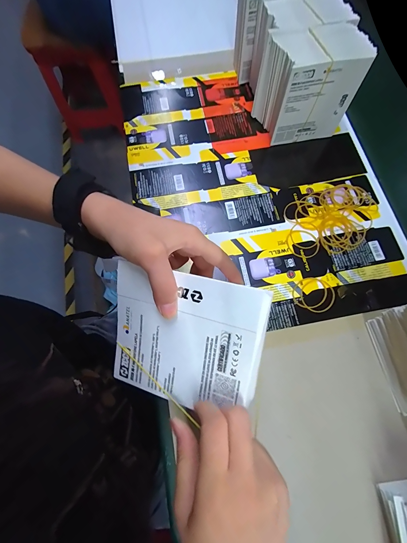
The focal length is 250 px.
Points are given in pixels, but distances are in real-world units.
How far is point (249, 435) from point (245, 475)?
20 mm

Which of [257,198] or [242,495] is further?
[257,198]

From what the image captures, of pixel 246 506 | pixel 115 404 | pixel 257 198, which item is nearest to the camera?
pixel 246 506

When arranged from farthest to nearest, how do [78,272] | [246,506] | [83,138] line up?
1. [83,138]
2. [78,272]
3. [246,506]

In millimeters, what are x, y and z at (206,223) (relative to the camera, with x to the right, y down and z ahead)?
(5, -75, 387)

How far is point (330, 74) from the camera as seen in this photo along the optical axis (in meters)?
0.333

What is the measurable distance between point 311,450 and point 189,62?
72.5cm

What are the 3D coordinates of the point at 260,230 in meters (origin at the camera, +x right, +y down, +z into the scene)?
(0.089, -0.064, 0.382)

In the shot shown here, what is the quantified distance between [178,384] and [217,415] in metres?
0.053

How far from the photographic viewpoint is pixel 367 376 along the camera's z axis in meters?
0.325

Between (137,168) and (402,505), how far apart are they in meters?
0.545

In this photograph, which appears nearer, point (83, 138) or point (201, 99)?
point (201, 99)

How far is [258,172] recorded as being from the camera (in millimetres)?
416

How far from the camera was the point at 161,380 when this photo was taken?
0.209 metres

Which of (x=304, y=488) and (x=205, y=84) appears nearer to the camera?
(x=304, y=488)

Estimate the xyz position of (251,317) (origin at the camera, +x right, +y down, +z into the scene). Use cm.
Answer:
(3.3, 3.2, 17.0)

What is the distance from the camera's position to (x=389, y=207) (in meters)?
0.391

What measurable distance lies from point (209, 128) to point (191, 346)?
403mm

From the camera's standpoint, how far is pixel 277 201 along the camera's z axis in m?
0.398

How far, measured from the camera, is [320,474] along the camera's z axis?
0.311 m

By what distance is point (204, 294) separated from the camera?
0.182 metres

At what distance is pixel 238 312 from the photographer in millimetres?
173

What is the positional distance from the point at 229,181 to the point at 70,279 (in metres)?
1.043
